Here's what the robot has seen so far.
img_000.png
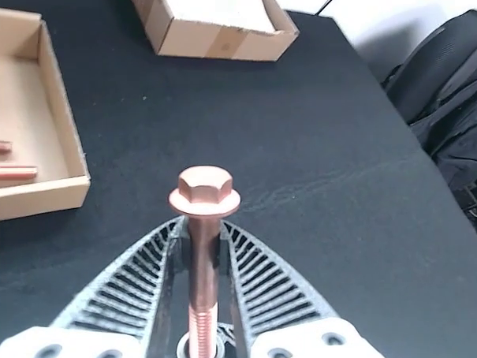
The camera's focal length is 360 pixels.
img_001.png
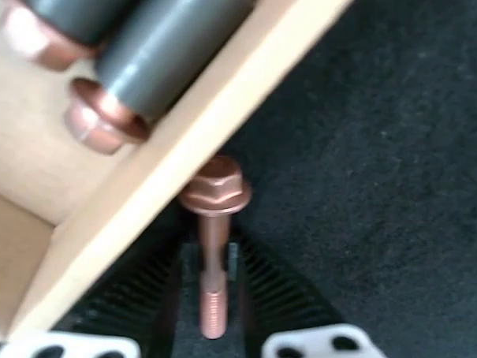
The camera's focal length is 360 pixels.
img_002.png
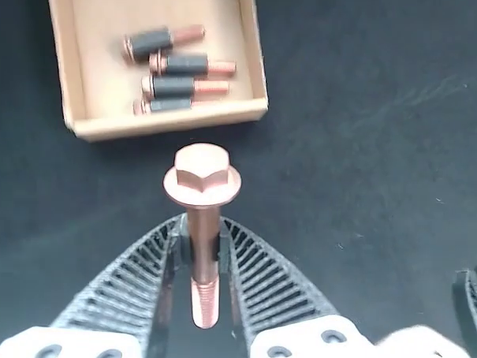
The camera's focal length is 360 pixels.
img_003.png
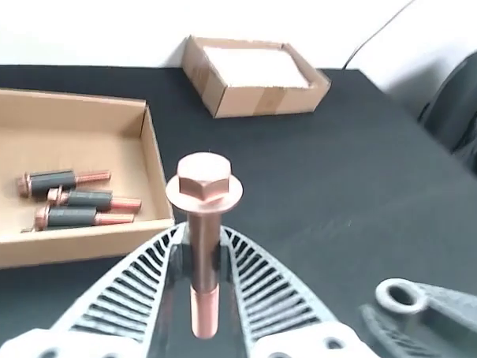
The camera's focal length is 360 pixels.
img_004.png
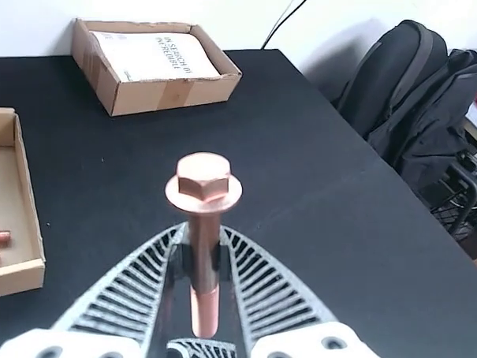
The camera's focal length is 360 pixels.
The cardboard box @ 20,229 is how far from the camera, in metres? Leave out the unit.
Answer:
0.284
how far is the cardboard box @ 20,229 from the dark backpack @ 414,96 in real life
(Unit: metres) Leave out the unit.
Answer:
0.867
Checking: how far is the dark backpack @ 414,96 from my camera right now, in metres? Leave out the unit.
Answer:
0.868
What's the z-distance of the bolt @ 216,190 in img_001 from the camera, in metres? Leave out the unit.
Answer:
0.093
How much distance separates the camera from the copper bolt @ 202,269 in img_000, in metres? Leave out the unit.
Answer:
0.120
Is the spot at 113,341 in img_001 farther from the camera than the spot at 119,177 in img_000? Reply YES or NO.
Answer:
NO
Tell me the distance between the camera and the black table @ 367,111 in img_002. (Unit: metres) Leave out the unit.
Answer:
0.341
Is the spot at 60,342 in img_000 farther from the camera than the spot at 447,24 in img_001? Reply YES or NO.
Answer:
NO
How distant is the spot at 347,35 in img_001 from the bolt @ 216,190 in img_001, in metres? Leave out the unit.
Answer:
0.052
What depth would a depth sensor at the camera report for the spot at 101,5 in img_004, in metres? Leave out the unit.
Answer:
0.429
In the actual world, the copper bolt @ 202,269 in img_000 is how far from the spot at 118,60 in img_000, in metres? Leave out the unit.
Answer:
0.307
